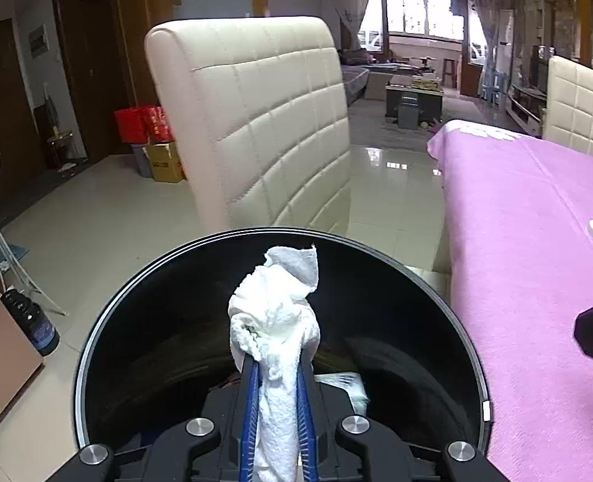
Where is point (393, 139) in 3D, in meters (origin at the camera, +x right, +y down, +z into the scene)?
(0.860, -0.906, 2.878)

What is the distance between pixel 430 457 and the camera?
0.066 m

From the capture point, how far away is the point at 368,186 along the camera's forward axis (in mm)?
2129

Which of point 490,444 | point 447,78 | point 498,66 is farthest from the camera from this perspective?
point 447,78

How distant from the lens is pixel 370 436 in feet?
0.230

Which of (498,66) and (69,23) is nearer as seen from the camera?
(69,23)

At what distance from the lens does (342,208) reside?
65.5 cm

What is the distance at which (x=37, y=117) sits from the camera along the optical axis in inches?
111.76

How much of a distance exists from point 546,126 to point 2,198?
4.129 metres

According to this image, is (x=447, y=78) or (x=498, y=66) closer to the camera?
(x=498, y=66)

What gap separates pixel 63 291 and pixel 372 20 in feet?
18.828

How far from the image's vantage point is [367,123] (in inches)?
129.09

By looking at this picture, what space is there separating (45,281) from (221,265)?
1835 millimetres

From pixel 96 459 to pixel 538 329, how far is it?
0.250 metres

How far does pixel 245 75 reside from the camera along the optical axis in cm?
32.7

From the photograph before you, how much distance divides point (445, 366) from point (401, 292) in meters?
0.057

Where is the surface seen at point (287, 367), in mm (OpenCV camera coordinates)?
(-2, 40, 105)

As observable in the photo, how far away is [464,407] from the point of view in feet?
0.533

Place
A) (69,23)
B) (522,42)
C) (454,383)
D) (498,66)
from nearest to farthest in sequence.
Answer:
(454,383)
(69,23)
(522,42)
(498,66)

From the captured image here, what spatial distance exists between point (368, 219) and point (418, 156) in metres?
1.092

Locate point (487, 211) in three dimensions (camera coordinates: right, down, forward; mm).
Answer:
(199, -35, 320)

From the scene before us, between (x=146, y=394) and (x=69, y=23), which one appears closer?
(x=146, y=394)

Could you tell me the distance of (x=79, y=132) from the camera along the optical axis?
2833 millimetres
